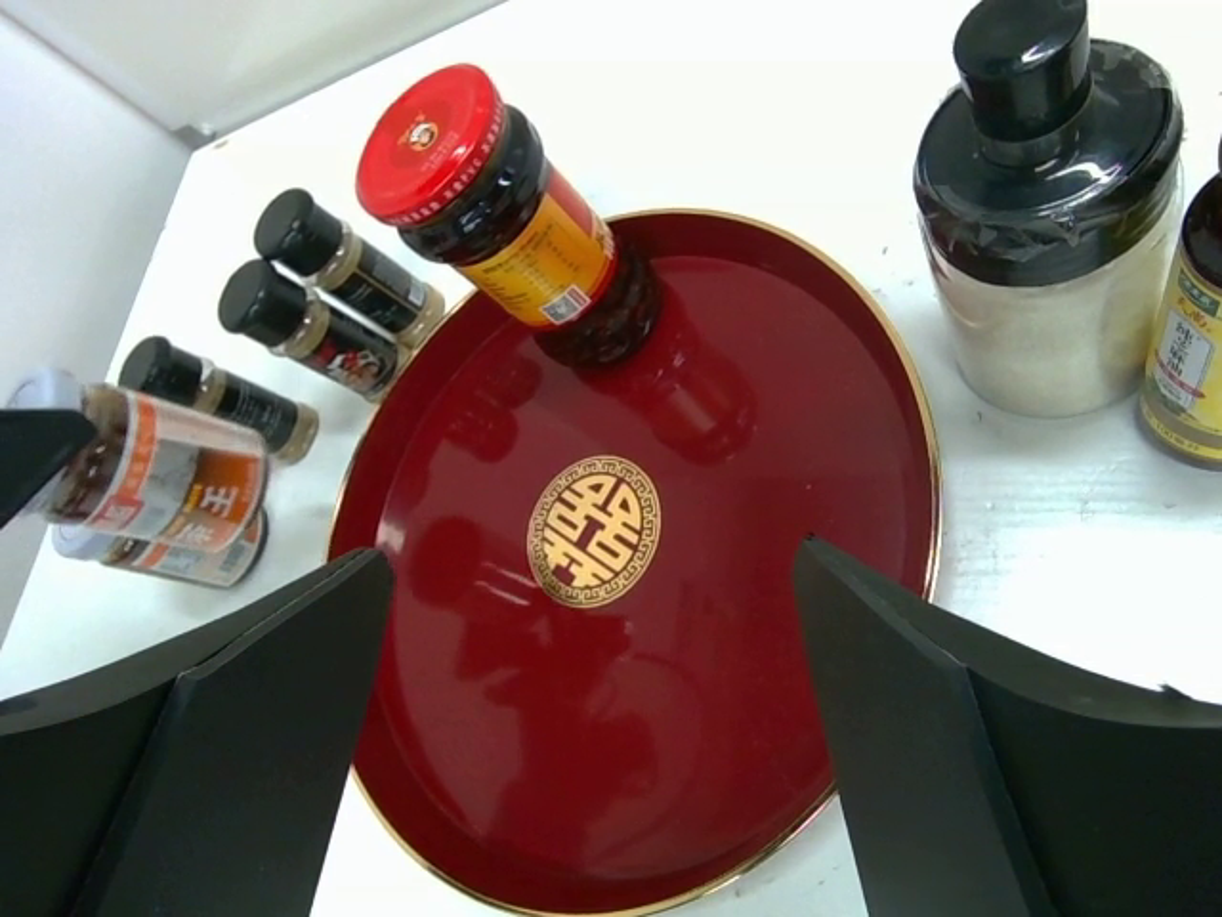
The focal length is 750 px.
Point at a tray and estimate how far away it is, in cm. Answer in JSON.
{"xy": [592, 736], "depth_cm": 30.3}
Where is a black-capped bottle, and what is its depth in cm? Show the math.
Location: (264, 306)
Edge pixels: (228, 285), (392, 383)
Span in pixels = sqrt((392 - 228)^2 + (383 - 285)^2) = 191 px
Physical span: about 9.7 cm
Depth = focal length * physical span / span in pixels = 750 * 9.7 / 191 = 38.1 cm
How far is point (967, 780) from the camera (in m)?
0.077
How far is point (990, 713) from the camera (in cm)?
7.2
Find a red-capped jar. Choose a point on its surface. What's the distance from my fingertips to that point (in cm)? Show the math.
Where the fingertips would meet: at (588, 562), depth: about 14.9 cm
Red-capped jar: at (455, 170), depth: about 25.4 cm
Forward = object depth - fingertip depth = 25.4 - 14.9 = 10.5 cm
Right of the fingertips: about -4.9 cm
Down from the fingertips: about -11.9 cm
Total distance = sqrt(forward^2 + right^2 + down^2) = sqrt(10.5^2 + (-4.9)^2 + (-11.9)^2) = 16.6 cm
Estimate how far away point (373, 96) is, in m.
0.593
